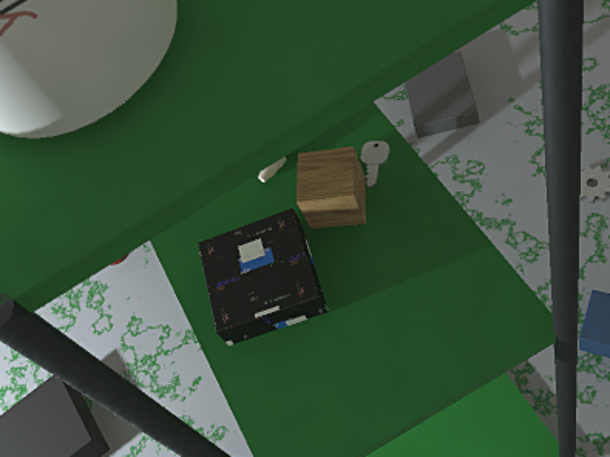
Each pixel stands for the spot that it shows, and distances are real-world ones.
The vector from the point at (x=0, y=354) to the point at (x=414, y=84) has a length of 63.3 cm.
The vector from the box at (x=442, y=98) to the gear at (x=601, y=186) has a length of 20.8 cm.
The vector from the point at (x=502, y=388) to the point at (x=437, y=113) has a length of 33.7 cm.
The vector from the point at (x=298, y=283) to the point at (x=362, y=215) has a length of 7.1 cm.
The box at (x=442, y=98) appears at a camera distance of 99.6 cm.
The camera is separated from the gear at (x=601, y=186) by 90.9 cm.
